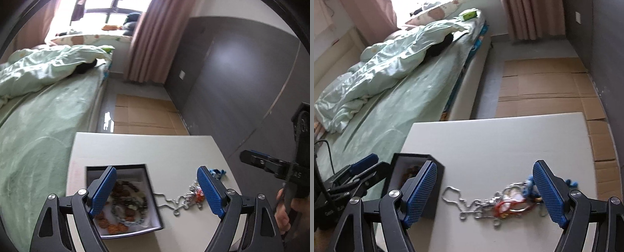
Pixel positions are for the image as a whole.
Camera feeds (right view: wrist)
**As seen in the photo, which lies farther from the camera: the box located at column 432, row 202 or point column 384, row 154?**
Point column 384, row 154.

**At what distance from the camera does point column 512, row 87 appear?**
100.7 centimetres.

**What's the distance from my viewpoint to point column 460, row 208?**
24.1 centimetres.

**depth of point column 519, row 235**
17.8 centimetres.

**Along the viewing direction, how far away is point column 510, row 154?**
26.8 centimetres.

**how far away is point column 393, row 136 from the camera in this shot**
43.2 centimetres.

**Work out how far the box located at column 432, row 202 is from point column 510, row 154.**
16.9 centimetres.

**Can you tell how far point column 446, row 231 is from the camera?**
22.1 centimetres.

